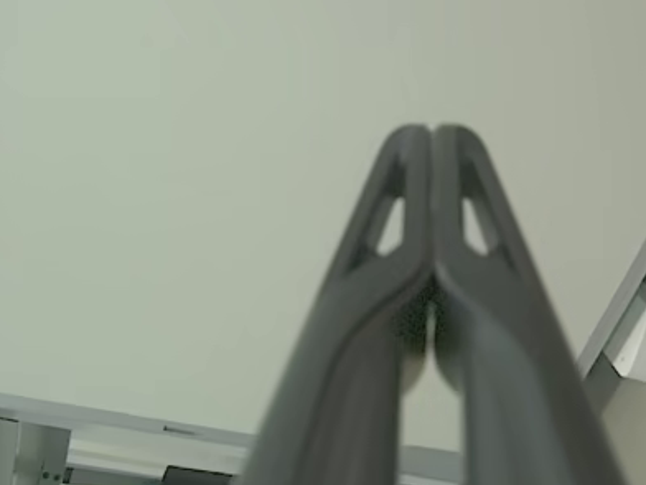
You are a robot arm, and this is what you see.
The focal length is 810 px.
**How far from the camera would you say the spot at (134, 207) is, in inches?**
31.9 in

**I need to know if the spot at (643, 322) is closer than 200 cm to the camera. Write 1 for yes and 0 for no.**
1

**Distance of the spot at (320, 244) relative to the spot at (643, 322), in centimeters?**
38.3 cm

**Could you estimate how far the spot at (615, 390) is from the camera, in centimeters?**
98.3 cm

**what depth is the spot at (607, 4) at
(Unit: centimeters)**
65.9 cm

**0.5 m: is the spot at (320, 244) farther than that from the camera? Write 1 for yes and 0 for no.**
1

